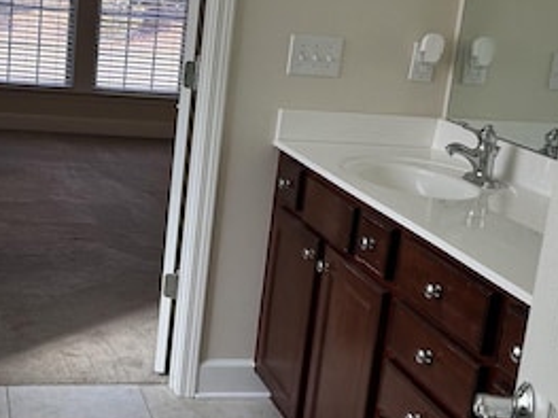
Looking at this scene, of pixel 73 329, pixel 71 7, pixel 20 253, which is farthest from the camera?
pixel 71 7

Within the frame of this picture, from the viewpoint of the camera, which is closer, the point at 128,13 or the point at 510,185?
the point at 510,185

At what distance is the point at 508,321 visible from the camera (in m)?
1.90

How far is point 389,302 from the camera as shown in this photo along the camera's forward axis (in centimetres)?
241

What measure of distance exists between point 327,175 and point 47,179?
3.96 meters

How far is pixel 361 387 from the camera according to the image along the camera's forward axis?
2.51 m

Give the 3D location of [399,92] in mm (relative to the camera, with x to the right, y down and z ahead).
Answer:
(375, -369, 3251)

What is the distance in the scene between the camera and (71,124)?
800cm

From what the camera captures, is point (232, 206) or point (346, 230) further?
point (232, 206)

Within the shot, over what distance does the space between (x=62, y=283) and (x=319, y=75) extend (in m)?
1.71

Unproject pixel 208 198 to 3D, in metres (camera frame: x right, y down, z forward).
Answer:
(-0.22, -0.03, 3.12)

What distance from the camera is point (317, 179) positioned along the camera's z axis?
9.41 feet

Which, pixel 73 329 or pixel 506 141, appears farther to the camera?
pixel 73 329

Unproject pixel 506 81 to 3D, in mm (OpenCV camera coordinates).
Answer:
(646, -367, 3011)

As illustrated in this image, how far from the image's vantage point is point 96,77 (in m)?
8.01

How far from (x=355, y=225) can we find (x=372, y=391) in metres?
0.42

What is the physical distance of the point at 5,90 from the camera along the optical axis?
7.76 metres

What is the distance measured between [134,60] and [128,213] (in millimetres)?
2757

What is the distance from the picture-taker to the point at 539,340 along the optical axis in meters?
1.23

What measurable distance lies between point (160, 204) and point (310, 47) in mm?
2974

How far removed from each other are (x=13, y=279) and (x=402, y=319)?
2376mm

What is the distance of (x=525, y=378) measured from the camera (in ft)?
4.16

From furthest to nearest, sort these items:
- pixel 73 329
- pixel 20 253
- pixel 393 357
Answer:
pixel 20 253
pixel 73 329
pixel 393 357
